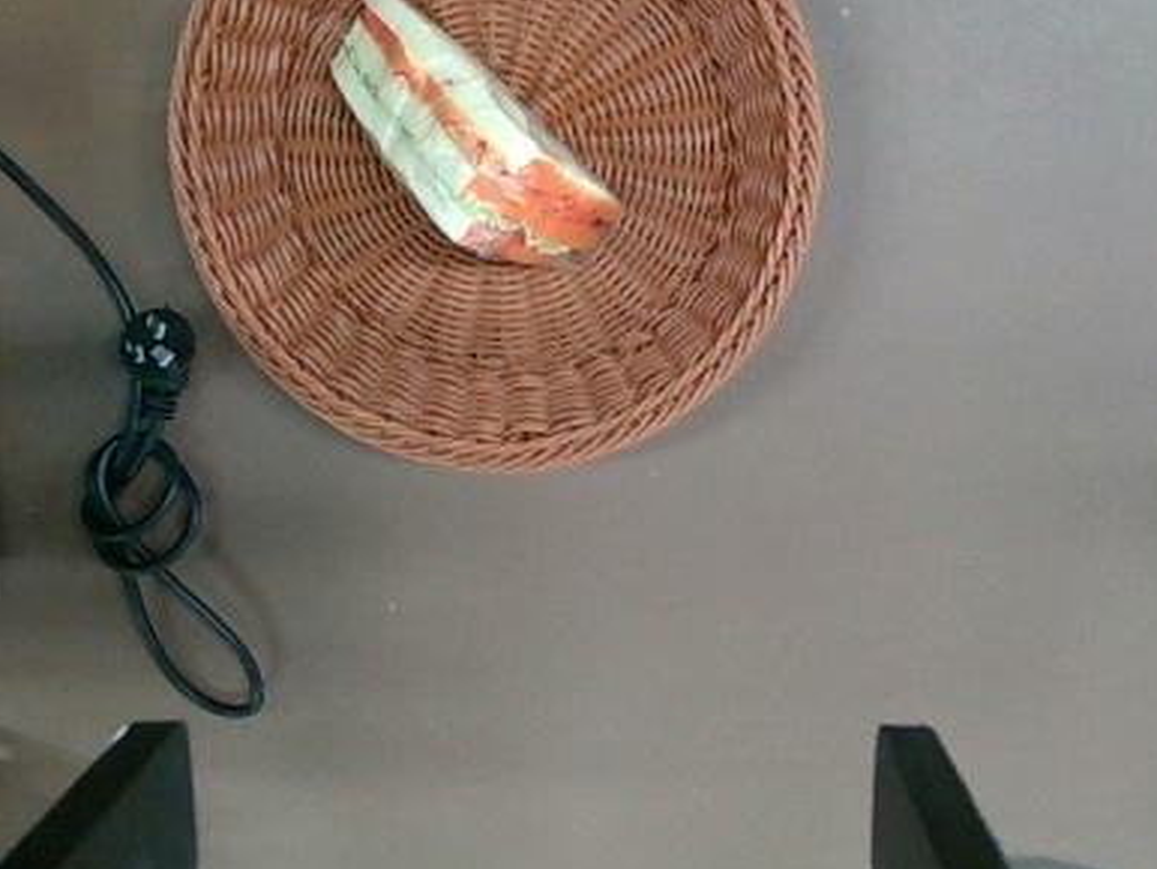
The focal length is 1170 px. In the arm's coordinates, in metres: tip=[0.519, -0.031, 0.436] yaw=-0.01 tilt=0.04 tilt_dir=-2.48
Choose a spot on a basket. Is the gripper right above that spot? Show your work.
Basket: at (651, 328)
Going straight down, the gripper lands at: (622, 318)
Error right in the picture: about 0.014 m
Error up in the picture: about -0.004 m
Picture right, in the arm's axes = (cos(yaw), sin(yaw)) = (cos(-0.01), sin(-0.01)) = (1.000, -0.010)
Picture up, in the arm's axes = (-sin(yaw), cos(yaw)) = (0.010, 1.000)
Move = error right * picture right + error up * picture up = 0.014 * (1.000, -0.010) + (-0.004) * (0.010, 1.000) = (0.014, -0.004) m
Goal = tip + move = (0.519, -0.031) + (0.014, -0.004) = (0.533, -0.035) m
Length of the move = sqrt(0.014^2 + (-0.004)^2) = 0.015 m
Lined up (within 0.02 m)? 0.015 < 0.02, so yes
